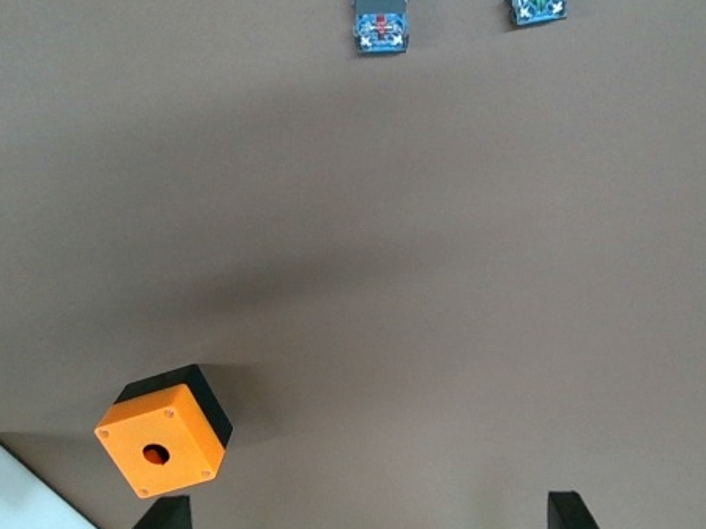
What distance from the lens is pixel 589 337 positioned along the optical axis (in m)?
0.503

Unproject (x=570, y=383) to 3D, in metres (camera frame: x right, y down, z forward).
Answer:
(0.195, 0.106, 0.522)

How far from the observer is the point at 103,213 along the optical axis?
19.25 inches

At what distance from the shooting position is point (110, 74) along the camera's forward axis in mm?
448

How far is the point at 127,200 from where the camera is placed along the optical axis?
1.586 feet

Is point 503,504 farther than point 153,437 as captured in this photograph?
Yes

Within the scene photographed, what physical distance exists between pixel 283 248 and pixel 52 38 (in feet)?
0.707

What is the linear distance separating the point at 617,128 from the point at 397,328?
0.770 feet

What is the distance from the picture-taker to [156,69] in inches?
17.48

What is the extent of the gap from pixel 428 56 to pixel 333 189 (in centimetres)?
12.0

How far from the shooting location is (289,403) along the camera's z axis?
1.796 ft

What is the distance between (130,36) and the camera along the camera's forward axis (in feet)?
1.432

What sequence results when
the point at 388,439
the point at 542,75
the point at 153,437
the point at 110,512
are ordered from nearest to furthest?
1. the point at 542,75
2. the point at 153,437
3. the point at 388,439
4. the point at 110,512

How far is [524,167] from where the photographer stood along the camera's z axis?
0.452 metres

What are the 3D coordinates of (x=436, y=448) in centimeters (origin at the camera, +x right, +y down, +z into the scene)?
(7.9, 17.3, 55.8)

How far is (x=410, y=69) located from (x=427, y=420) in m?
0.305

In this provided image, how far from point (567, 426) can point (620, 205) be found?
0.703 feet

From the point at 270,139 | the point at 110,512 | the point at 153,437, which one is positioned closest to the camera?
the point at 270,139

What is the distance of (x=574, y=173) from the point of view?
0.450 meters

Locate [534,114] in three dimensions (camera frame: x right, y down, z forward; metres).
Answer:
(0.134, -0.110, 0.436)

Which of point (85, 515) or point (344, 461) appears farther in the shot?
point (85, 515)

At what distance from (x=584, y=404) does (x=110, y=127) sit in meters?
0.455
